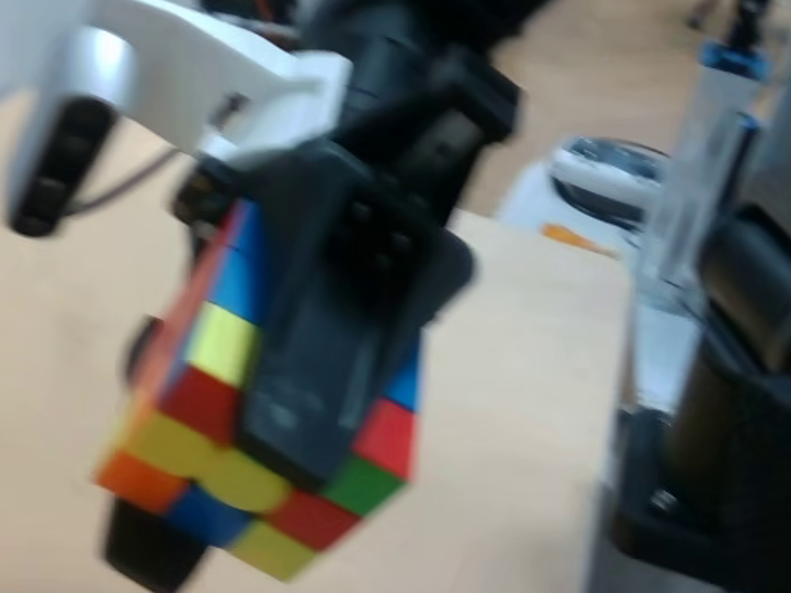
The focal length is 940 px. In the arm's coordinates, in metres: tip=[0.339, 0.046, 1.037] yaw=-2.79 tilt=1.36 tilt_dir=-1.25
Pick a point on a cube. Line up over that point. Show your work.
Cube: pixel (197, 353)
Going straight down, the gripper lands: below the picture
Offset right in the picture ≈ -0.023 m
Offset up in the picture ≈ 0.054 m
Picture right, in the arm's axes = (cos(yaw), sin(yaw)) = (cos(-2.79), sin(-2.79)) = (-0.939, -0.344)
Picture up, in the arm's axes = (-sin(yaw), cos(yaw)) = (0.344, -0.939)
Move = offset right * picture right + offset up * picture up = -0.023 * (-0.939, -0.344) + 0.054 * (0.344, -0.939) = (0.040, -0.043) m
New position = tip + move = (0.339, 0.046) + (0.040, -0.043) = (0.379, 0.003) m
Length of the move = sqrt(0.040^2 + (-0.043)^2) = 0.059 m
Lined up to begin with (within 0.02 m)? 0.059 >= 0.02, so no
